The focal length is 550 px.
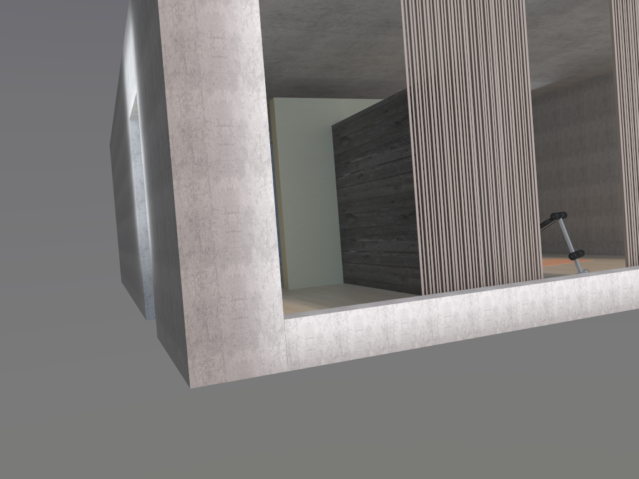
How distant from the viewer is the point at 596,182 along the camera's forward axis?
8707mm

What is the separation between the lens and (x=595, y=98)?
28.2 feet

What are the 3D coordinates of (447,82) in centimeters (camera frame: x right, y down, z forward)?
(92, -113, 399)

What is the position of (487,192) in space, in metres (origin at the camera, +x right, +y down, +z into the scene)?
(1.26, -0.35, 4.16)

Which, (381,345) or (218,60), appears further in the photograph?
(381,345)

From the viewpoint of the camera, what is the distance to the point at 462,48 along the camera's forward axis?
404cm

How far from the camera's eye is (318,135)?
7425mm

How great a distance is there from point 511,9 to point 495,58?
421 millimetres

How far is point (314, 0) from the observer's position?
15.9 feet

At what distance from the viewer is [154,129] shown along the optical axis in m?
3.68

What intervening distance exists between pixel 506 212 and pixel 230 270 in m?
2.21

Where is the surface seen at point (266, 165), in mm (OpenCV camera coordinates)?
(-314, -435, 3253)

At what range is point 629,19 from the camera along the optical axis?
4.68m

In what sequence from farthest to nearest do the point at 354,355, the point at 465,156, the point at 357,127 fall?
the point at 357,127 → the point at 465,156 → the point at 354,355

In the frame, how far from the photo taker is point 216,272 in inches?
124

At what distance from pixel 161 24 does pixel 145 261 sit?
10.7 ft

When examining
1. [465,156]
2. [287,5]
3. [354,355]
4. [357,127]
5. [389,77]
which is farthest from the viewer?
[389,77]

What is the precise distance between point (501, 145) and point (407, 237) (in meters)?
1.90

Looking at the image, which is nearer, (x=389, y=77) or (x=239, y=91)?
(x=239, y=91)

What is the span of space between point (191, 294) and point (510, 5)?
3.22m

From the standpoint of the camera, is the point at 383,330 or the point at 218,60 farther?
the point at 383,330

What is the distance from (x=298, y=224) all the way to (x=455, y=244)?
355 cm

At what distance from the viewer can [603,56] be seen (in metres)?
7.38
